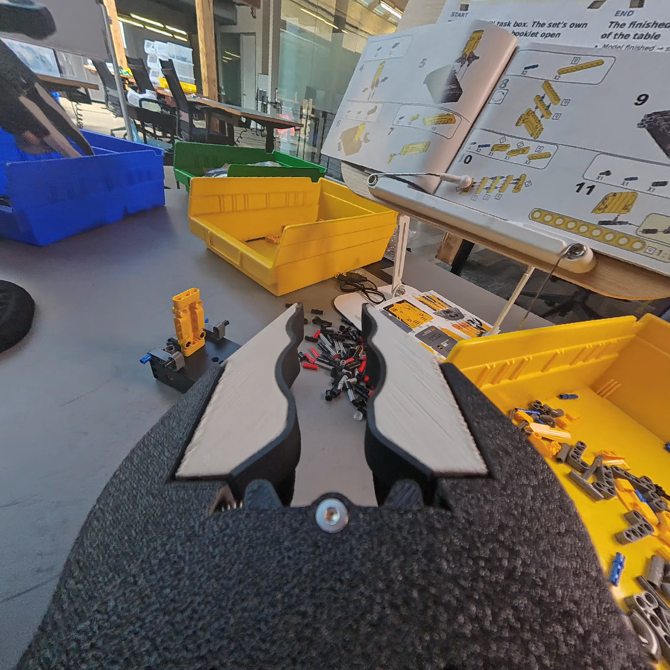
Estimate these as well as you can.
Prompt: Can you tell me whether point (177,110) or point (425,202) is closer to the camera?
Response: Comparing how far point (177,110) and point (425,202) are from the camera, the nearer is point (425,202).

Prompt: Who is nearer to the camera, point (410,442) or point (516,214)?
Response: Point (410,442) and point (516,214) differ in depth, and the closer of them is point (410,442).

Prompt: How far does point (410,442) sit from point (240,495)?
Response: The segment joining point (240,495) and point (410,442) has a length of 42 millimetres.

Prompt: Find the depth of point (240,495).
Response: The estimated depth of point (240,495) from the camera is 65 millimetres.

